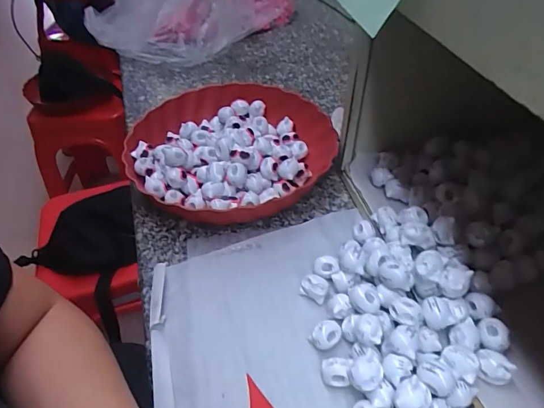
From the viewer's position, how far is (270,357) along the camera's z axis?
1.101 ft

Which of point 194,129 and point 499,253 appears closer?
point 499,253

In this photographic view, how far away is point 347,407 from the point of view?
0.307 m

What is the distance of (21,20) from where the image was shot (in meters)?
1.656

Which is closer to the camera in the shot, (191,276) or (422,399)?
(422,399)

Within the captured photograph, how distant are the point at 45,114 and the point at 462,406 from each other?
136.0cm

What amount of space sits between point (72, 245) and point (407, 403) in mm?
639

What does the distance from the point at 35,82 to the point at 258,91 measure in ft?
3.868

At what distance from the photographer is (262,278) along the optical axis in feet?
1.291

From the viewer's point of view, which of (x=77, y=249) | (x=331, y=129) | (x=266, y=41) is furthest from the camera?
(x=266, y=41)

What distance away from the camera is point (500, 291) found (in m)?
0.364

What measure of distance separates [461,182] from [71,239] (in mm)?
638

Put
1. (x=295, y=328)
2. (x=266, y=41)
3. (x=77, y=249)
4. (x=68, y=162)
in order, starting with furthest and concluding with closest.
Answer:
(x=68, y=162) → (x=266, y=41) → (x=77, y=249) → (x=295, y=328)

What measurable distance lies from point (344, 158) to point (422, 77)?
0.134 meters

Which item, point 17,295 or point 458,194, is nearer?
point 17,295

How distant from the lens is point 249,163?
45.2 centimetres

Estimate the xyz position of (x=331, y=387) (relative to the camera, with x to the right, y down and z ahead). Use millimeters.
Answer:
(45, 141, 315)

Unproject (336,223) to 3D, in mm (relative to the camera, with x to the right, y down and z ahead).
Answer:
(69, 20, 439)

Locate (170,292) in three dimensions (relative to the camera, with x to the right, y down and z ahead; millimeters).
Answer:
(-98, 85, 384)

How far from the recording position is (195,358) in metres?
0.336

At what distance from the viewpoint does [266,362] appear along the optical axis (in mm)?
331

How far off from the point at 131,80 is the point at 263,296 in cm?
53.1

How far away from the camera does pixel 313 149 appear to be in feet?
1.721
